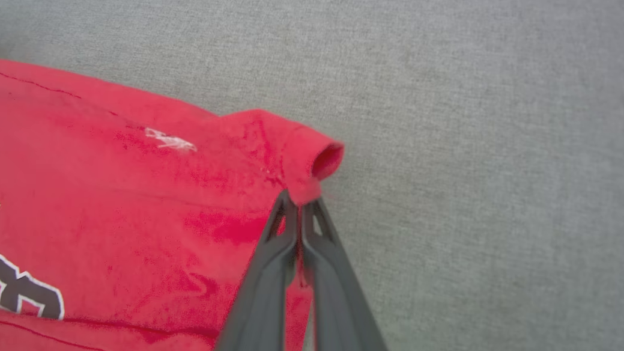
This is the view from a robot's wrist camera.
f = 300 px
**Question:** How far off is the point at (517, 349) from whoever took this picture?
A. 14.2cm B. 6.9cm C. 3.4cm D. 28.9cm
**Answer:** A

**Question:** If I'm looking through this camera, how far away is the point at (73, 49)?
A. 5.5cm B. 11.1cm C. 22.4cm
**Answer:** C

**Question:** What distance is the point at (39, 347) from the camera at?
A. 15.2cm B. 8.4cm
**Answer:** A

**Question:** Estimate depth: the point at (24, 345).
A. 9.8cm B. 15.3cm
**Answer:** B

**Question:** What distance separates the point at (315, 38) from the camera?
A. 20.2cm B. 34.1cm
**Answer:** A

